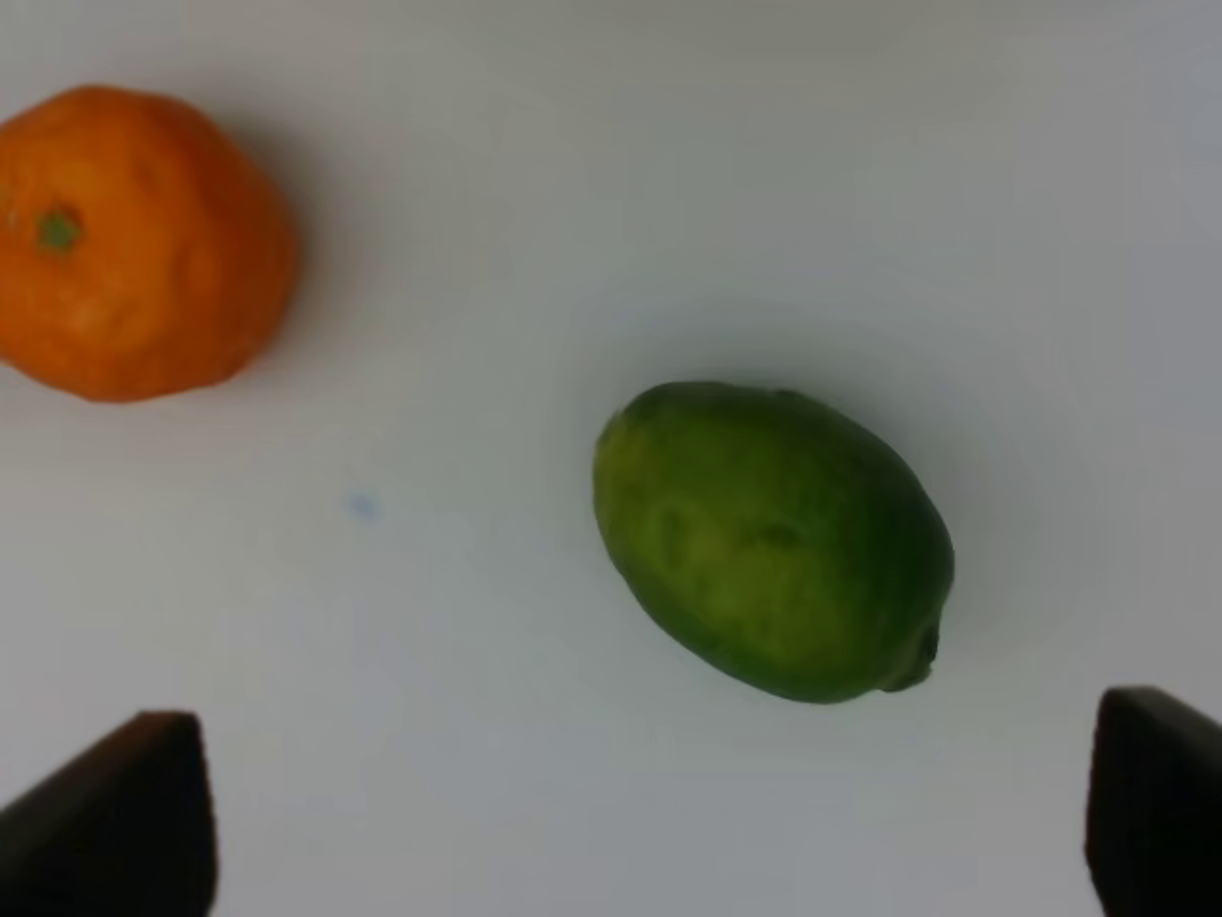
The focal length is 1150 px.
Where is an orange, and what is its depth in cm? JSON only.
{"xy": [144, 237], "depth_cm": 24.0}
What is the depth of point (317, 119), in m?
0.294
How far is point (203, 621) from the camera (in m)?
0.295
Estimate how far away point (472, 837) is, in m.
0.295
